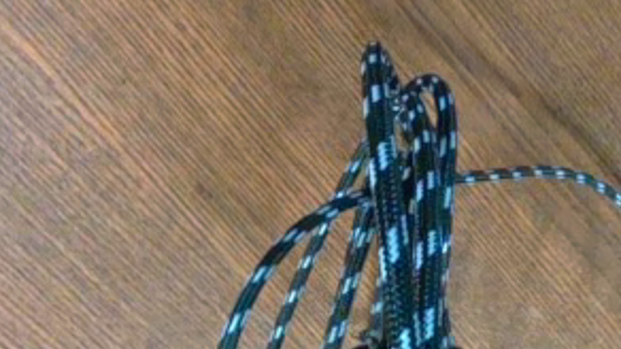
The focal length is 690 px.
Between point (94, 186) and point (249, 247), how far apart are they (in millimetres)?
55

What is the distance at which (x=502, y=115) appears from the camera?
25.8 centimetres

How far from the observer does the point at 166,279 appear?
250 mm

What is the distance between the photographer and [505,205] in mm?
261

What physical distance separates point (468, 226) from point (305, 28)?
0.314ft

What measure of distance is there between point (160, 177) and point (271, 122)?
4.2 centimetres

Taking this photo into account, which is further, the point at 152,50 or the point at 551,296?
the point at 551,296

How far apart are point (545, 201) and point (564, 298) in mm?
41

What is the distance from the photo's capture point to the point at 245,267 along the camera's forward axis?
252 millimetres

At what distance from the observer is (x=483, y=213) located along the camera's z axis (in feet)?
0.852

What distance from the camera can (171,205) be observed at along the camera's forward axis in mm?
248

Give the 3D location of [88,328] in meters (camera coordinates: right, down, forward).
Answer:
(-0.073, 0.051, 0.249)

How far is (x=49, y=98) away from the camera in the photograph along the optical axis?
24.2 cm

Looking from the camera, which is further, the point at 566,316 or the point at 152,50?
the point at 566,316

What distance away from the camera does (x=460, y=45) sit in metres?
0.255

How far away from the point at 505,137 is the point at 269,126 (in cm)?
8.9

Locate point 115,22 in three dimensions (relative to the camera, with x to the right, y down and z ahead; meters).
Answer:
(-0.064, -0.051, 0.242)

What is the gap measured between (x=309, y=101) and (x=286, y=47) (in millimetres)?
20

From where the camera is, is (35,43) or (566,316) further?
(566,316)

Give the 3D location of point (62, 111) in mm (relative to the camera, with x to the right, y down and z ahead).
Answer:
(-80, -21, 242)

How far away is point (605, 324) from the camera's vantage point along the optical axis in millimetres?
269
